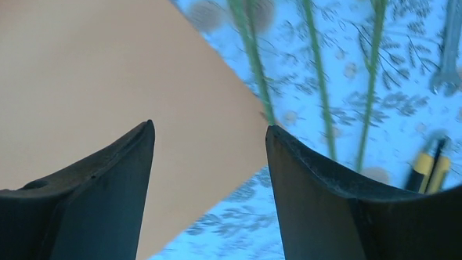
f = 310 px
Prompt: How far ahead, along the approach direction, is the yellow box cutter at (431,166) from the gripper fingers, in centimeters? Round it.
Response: roughly 6 centimeters

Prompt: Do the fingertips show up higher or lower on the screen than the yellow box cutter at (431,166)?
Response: higher

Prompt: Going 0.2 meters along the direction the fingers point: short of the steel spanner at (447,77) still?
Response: no

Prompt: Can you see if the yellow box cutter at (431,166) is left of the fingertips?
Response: no

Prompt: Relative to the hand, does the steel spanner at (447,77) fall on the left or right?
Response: right

